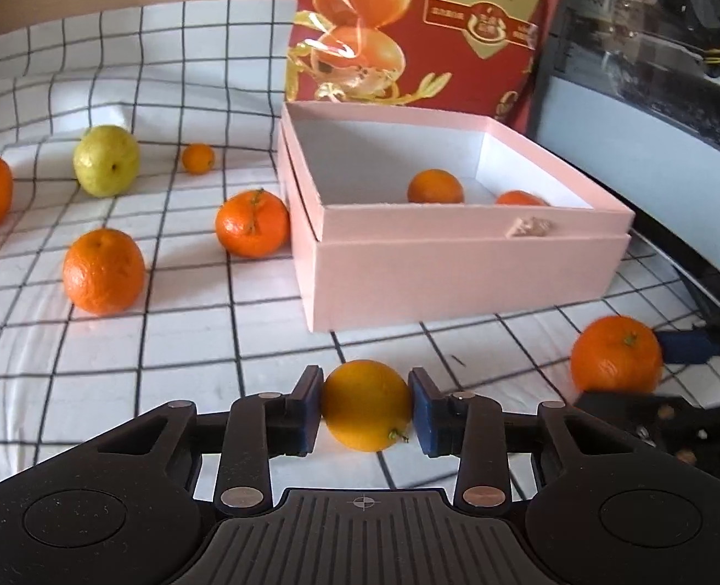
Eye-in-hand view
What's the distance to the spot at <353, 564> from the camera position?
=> I'd say 4.7 centimetres.
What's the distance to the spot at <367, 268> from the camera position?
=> I'd say 18.3 centimetres.
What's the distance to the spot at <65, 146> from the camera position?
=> I'd say 28.4 centimetres.
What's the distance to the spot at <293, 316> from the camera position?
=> I'd say 20.9 centimetres.
